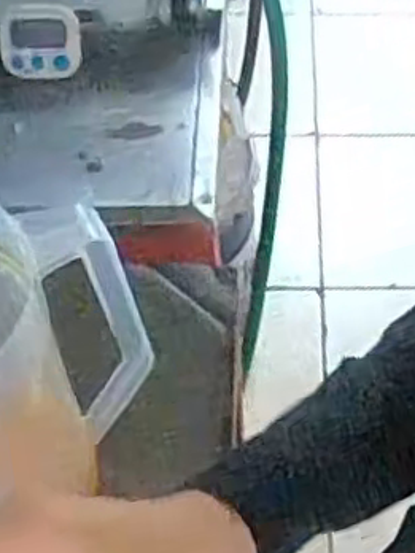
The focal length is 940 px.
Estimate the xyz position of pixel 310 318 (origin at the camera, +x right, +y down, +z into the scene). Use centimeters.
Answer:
(18.2, 7.4, 164.2)

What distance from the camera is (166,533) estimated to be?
1.181ft

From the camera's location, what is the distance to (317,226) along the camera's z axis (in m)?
1.794

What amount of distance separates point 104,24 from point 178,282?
0.318 m

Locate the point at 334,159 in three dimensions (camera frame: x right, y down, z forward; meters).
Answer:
(0.257, -0.236, 1.883)

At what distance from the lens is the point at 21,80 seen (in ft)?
2.727

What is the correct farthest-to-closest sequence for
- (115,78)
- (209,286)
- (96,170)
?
(115,78), (96,170), (209,286)

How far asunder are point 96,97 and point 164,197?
0.140 metres

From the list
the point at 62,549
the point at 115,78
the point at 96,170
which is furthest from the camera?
the point at 115,78

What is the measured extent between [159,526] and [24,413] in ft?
0.703

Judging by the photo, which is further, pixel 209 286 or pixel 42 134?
pixel 42 134

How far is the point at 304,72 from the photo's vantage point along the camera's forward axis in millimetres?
2028

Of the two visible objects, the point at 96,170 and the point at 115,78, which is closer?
the point at 96,170

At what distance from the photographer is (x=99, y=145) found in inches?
30.37

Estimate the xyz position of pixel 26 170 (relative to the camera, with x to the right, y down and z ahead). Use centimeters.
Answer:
(-14.0, -8.2, 74.7)

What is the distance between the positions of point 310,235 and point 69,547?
145.8cm

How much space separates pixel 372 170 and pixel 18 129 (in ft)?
3.883

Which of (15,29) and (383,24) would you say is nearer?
(15,29)

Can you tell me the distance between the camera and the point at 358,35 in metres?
2.048

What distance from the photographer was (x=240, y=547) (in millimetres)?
367

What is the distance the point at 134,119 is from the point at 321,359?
0.898 m

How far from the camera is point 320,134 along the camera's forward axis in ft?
6.293

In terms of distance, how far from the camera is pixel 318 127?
1.929 m
